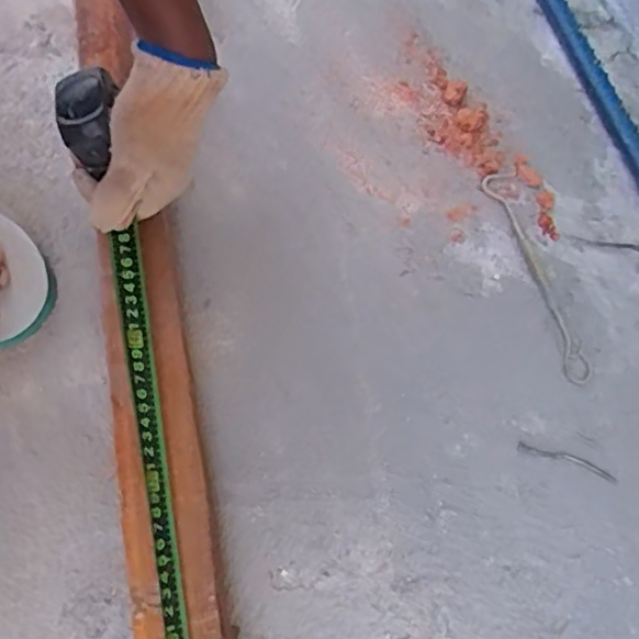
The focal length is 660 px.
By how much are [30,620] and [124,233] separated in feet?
0.906

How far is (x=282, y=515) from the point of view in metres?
0.480

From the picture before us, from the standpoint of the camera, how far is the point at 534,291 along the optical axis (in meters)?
0.560

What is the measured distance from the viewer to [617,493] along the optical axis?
49.7cm

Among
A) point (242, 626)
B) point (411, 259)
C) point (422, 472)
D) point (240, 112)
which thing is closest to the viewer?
point (242, 626)

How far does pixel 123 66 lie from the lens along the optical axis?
0.590 m

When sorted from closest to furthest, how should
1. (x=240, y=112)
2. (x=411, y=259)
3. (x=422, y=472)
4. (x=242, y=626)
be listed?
(x=242, y=626) < (x=422, y=472) < (x=411, y=259) < (x=240, y=112)

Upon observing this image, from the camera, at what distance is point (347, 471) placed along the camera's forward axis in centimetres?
49.4

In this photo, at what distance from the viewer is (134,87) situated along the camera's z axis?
44.7cm

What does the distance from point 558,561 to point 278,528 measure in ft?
0.667

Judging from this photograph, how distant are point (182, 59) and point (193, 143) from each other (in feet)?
0.179

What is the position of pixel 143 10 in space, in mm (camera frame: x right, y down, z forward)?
(-113, -199, 424)

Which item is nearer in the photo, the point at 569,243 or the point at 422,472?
the point at 422,472

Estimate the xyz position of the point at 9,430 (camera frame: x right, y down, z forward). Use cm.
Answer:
(-23.3, 8.4, 49.6)

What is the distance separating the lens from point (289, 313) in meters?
0.539

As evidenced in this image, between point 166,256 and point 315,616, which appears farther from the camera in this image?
point 166,256

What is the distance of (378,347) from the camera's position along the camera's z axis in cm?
53.4

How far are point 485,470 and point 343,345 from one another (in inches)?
5.74

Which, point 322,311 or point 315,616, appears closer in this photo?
point 315,616

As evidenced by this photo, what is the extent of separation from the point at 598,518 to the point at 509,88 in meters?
0.416

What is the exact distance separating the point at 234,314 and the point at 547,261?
0.274 m

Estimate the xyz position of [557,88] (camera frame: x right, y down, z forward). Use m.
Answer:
(0.235, -0.229, 0.654)

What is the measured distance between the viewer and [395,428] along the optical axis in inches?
20.12
